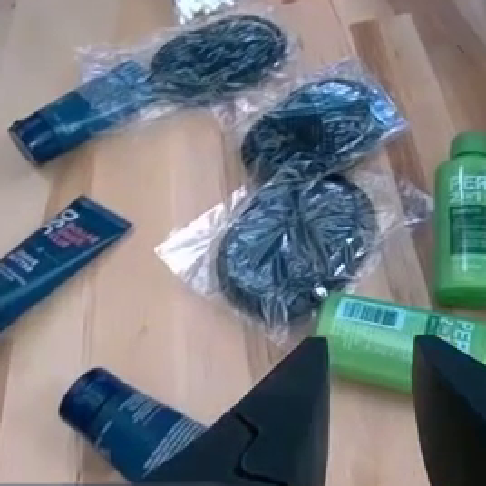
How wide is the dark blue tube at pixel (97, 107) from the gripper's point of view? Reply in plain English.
The real-world width of the dark blue tube at pixel (97, 107) is close to 1.3 inches.
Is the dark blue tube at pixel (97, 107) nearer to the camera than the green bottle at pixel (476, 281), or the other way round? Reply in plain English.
When the green bottle at pixel (476, 281) and the dark blue tube at pixel (97, 107) are compared by distance to the camera, the closer is the green bottle.
